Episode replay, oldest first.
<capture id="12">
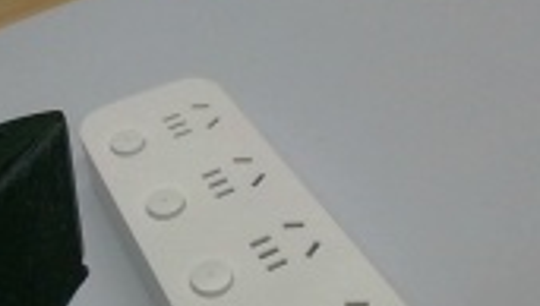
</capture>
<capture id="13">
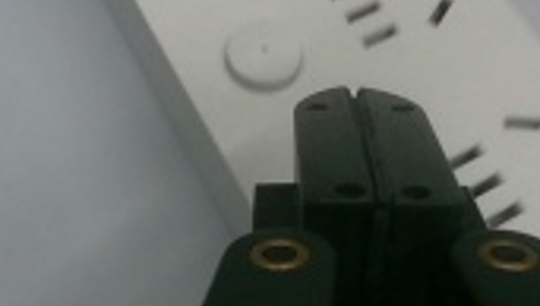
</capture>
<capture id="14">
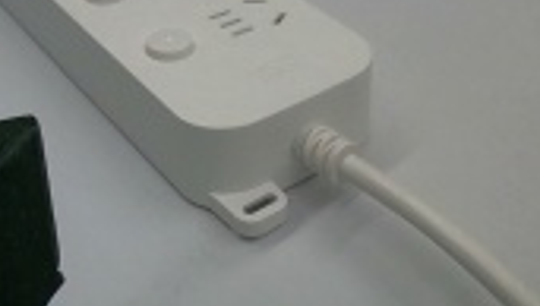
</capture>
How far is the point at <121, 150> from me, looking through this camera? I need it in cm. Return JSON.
{"result_cm": 22.6}
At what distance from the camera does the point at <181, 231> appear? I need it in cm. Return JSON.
{"result_cm": 19.8}
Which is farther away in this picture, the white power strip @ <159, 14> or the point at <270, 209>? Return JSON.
{"result": "white power strip @ <159, 14>"}
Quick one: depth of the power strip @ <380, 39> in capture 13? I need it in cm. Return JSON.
{"result_cm": 13.6}
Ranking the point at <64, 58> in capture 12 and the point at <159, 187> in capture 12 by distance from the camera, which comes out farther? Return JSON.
{"result": "point at <64, 58> in capture 12"}
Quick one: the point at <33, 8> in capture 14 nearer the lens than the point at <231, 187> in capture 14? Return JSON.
{"result": false}
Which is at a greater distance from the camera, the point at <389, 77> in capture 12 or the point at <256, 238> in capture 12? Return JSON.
{"result": "point at <389, 77> in capture 12"}
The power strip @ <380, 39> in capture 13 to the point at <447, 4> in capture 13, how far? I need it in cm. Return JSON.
{"result_cm": 1.7}
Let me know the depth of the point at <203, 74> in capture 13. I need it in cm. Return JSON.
{"result_cm": 13.3}
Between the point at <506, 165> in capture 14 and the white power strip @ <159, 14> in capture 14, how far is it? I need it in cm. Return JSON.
{"result_cm": 12.4}
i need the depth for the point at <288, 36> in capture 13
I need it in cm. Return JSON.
{"result_cm": 13.4}
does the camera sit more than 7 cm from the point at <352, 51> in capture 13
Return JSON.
{"result": true}
